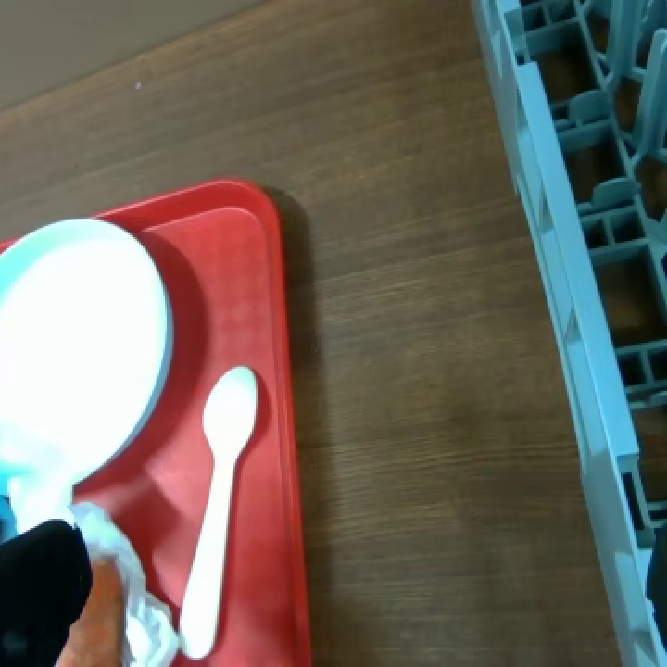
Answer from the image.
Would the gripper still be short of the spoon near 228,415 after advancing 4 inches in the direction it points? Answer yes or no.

yes

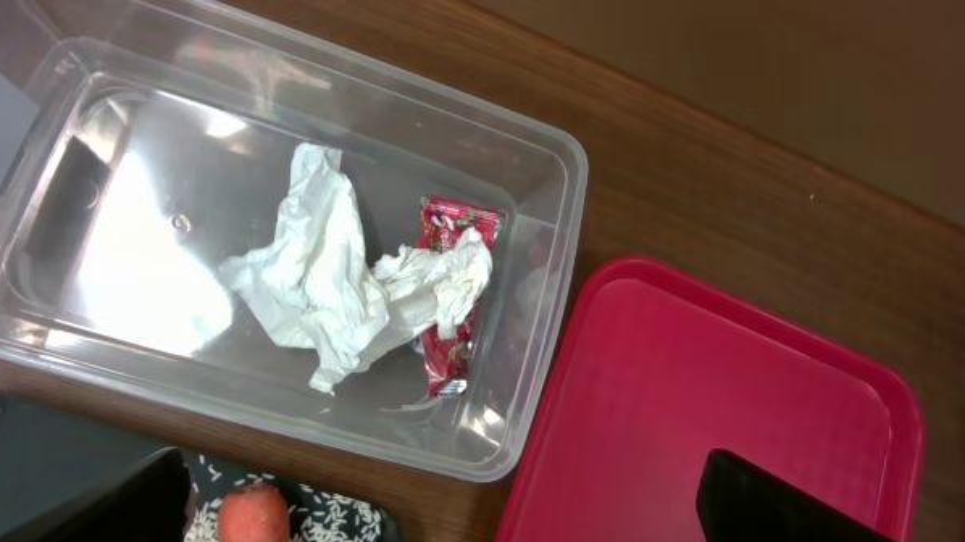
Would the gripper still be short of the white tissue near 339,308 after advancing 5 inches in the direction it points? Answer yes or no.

yes

